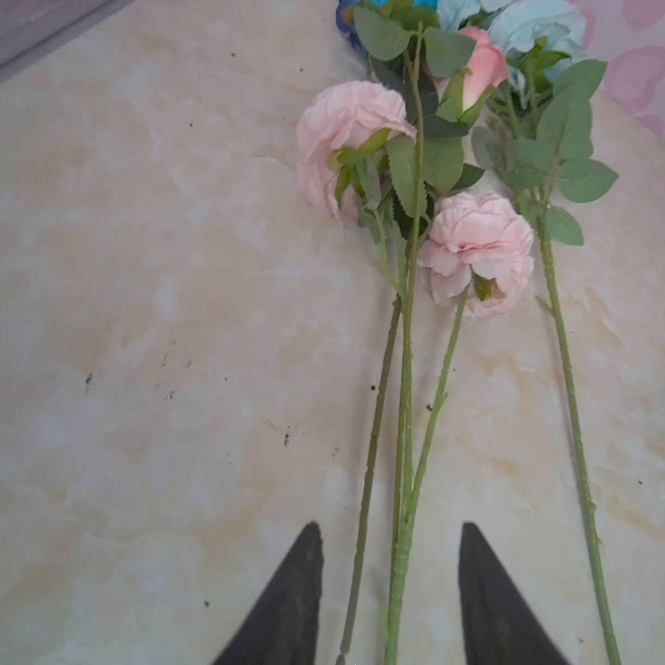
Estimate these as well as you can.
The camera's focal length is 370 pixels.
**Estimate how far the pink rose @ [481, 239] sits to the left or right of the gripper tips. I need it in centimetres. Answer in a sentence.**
It's 5.6 cm to the right.

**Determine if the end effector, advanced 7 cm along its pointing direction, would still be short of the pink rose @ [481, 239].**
Yes.

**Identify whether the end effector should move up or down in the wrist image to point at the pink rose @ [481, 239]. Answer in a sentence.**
I'd say up.

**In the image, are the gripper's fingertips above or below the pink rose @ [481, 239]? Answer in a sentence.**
In the image, the gripper's fingertips are below the pink rose @ [481, 239].

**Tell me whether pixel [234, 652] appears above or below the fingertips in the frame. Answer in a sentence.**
Pixel [234, 652] appears below the fingertips in the frame.

